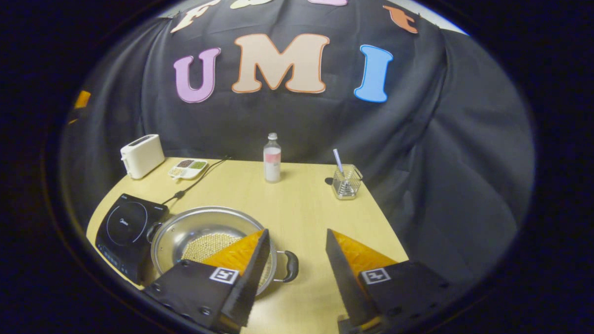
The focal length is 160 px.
the small bottle at (272, 159) / the steel pot at (201, 230) distance (inches):
14
distance the spot at pixel (282, 162) to the spot at pixel (392, 209) (inches):
30
estimated depth of the small bottle at (272, 159) (inches):
22
the spot at pixel (208, 108)/the steel pot at (201, 230) farther from lens:
spot at pixel (208, 108)
point-to-point distance the wooden table at (304, 198)–the straw at (338, 160) (inches):
8
the straw at (338, 160) depth from viewpoint (inches):
22
